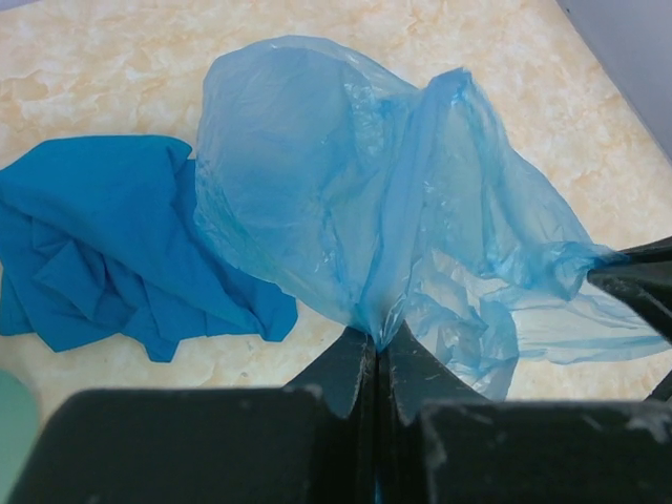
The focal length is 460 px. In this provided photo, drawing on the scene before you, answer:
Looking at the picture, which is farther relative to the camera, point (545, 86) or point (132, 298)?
point (545, 86)

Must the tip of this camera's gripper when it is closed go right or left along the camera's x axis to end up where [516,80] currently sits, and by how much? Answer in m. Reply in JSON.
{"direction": "right", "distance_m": 0.220}

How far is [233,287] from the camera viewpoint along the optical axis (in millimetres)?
391

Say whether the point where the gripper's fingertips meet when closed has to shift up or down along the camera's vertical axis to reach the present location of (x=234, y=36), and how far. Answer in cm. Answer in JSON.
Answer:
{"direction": "up", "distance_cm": 25.2}

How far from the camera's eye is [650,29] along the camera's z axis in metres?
0.591

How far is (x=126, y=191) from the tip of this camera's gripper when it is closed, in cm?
27.4

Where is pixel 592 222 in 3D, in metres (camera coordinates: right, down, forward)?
(0.324, -0.038, 0.543)

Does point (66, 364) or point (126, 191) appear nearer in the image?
point (126, 191)

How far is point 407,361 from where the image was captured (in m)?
0.095

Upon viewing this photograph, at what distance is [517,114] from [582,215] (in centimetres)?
15.2

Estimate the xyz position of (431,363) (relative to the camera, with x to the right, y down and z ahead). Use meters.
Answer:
(0.020, 0.024, 0.094)

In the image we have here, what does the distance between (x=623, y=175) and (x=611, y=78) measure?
5.95 inches

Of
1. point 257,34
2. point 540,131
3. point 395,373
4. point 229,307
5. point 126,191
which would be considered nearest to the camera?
point 395,373

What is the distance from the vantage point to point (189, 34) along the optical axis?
19.23 inches

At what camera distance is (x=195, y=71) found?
480 millimetres

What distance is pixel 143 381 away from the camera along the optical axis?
407 mm

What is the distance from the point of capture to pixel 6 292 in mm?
380

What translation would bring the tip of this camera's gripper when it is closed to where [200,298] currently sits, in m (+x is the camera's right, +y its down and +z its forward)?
(-0.121, 0.018, 0.221)

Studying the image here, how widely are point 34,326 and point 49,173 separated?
119 millimetres

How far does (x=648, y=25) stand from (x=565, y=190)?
28.7 cm

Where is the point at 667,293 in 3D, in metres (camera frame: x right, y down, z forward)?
(0.175, 0.022, 0.223)

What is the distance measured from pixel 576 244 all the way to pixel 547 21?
1.618 ft

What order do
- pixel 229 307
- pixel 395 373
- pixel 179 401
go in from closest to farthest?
1. pixel 179 401
2. pixel 395 373
3. pixel 229 307

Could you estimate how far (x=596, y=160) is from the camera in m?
0.567

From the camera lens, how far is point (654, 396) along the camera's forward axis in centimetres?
50.4

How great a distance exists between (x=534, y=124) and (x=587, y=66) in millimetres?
144

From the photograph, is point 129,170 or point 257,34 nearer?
point 129,170
